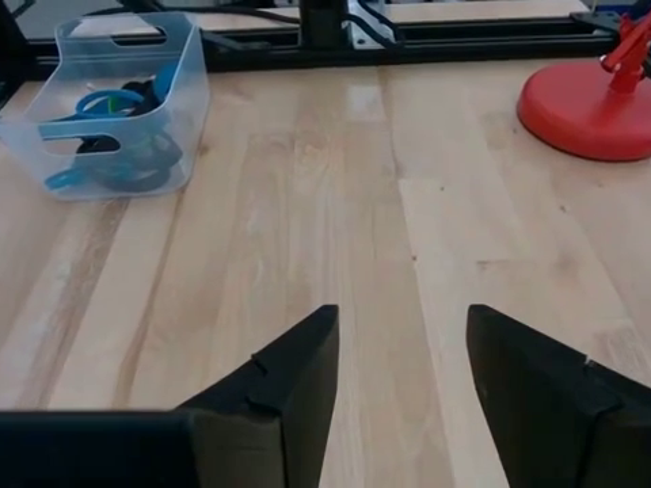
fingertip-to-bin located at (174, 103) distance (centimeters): 32.3
